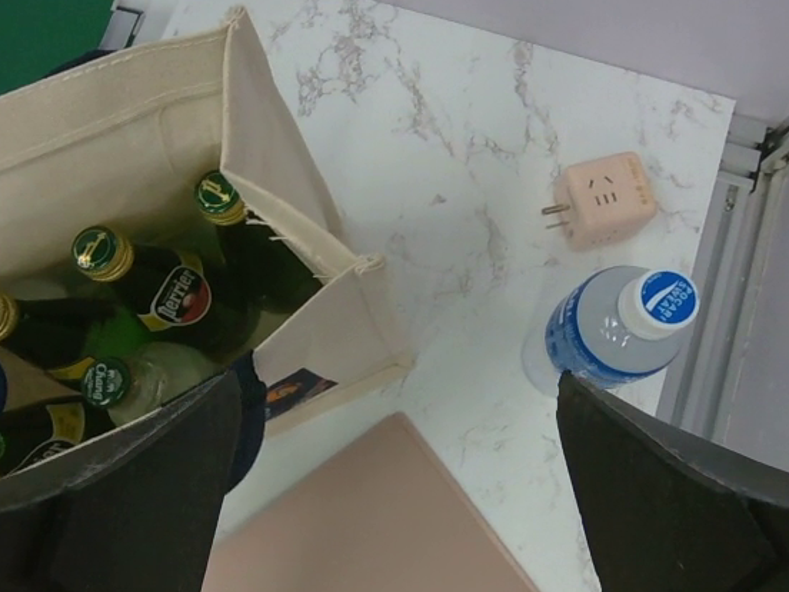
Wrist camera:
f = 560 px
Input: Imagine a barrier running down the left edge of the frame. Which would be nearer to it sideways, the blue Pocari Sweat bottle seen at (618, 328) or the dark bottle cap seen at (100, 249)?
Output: the dark bottle cap
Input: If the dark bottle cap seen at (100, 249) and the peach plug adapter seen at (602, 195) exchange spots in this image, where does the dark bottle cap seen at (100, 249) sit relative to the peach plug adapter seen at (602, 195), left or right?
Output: right
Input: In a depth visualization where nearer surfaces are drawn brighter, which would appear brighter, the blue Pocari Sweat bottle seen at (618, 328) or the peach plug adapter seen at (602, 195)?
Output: the blue Pocari Sweat bottle
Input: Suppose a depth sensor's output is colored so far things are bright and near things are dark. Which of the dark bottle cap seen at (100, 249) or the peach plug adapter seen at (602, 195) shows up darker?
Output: the dark bottle cap
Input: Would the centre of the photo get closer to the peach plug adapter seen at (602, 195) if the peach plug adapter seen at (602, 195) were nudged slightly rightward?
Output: no
